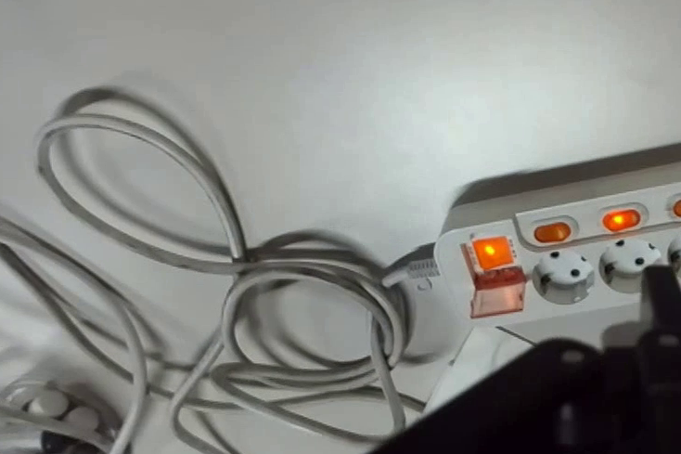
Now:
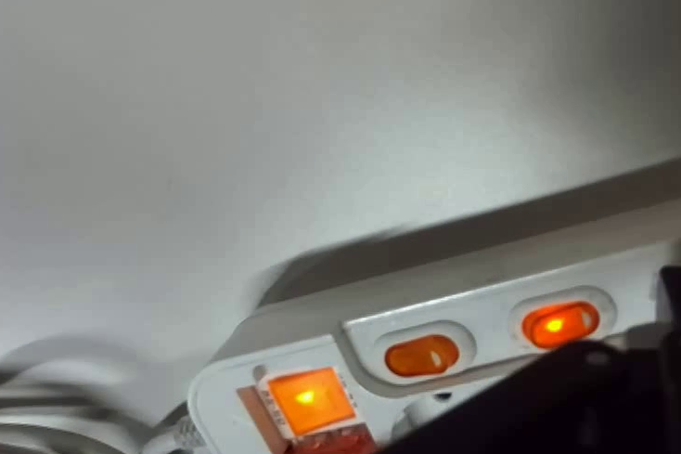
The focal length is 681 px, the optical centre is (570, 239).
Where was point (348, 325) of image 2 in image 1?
[517, 215]
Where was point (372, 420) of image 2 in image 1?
[524, 263]
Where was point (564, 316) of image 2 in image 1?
[623, 216]
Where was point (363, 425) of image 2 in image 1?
[517, 266]
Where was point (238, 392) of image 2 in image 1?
[461, 246]
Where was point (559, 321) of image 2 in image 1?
[621, 218]
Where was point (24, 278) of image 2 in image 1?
[331, 183]
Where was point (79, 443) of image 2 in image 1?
[350, 273]
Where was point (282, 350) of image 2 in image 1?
[484, 226]
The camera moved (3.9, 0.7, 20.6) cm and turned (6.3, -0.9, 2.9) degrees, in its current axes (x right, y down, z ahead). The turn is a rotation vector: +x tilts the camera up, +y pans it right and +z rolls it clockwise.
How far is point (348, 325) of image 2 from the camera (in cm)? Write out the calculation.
Match in image 1: (517, 215)
Lens distortion: small
Corrected for the turn = (517, 215) rotated by (-6.3, 0.9, -2.9) degrees = (528, 292)
Shift in x = 528 - 348 = 180 px
Pixels from centre = 528 - 570 = -42 px
Depth = (focal length · move right - pixels from centre · move ahead) / shift = (681 · 3.9 - (-42) · 20.6) / 180 = (2655.9 - (-865.2)) / 180 = 3521.1 / 180 = 19.6 cm
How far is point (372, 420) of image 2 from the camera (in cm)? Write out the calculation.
Match in image 1: (524, 263)
Lens distortion: small
Corrected for the turn = (524, 263) rotated by (-6.3, 0.9, -2.9) degrees = (538, 341)
Shift in x = 538 - 372 = 166 px
Pixels from centre = 538 - 570 = -32 px
Depth = (focal length · move right - pixels from centre · move ahead) / shift = (681 · 3.9 - (-32) · 20.6) / 166 = (2655.9 - (-659.2)) / 166 = 3315.1 / 166 = 20.0 cm
